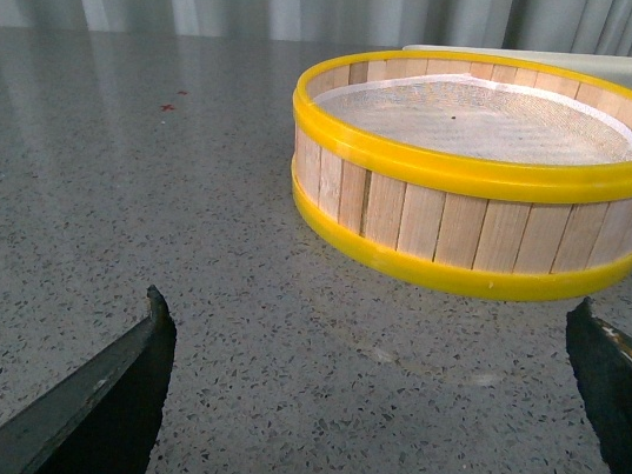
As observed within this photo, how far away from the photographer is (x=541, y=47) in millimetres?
707

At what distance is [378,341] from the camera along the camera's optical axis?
0.193 metres

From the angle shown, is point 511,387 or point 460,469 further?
point 511,387

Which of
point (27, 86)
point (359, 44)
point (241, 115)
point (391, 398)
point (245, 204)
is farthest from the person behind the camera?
point (359, 44)

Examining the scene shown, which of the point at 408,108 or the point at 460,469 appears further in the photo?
the point at 408,108

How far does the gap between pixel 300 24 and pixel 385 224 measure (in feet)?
1.926

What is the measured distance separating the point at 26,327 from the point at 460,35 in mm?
713

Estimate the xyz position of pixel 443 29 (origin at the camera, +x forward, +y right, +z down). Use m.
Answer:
(0.731, 0.201, -0.328)

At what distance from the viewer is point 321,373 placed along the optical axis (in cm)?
17.9

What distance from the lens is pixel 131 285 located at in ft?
0.719

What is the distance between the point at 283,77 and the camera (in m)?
0.548

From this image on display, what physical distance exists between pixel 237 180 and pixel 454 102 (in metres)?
0.182

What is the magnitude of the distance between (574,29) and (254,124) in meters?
0.568

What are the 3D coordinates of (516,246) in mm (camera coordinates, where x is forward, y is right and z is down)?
(201, 87, 4)

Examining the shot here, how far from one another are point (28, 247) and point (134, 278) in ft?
0.214

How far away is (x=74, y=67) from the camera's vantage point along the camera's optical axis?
1.799 feet

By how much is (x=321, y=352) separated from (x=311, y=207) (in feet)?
0.300

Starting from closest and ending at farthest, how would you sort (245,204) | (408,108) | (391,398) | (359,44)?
(391,398) → (245,204) → (408,108) → (359,44)

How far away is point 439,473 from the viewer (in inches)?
5.76

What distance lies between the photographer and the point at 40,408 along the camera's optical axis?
0.229ft

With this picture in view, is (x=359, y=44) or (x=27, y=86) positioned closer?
(x=27, y=86)

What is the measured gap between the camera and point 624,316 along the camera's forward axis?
0.211 meters

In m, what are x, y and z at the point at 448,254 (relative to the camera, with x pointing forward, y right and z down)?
(0.209, 0.060, 0.008)
